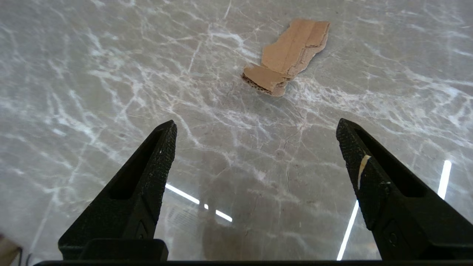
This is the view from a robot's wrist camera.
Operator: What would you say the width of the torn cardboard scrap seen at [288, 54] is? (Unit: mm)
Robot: Approximately 33 millimetres
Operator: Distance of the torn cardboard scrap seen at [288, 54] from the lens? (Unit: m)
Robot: Approximately 0.192 metres
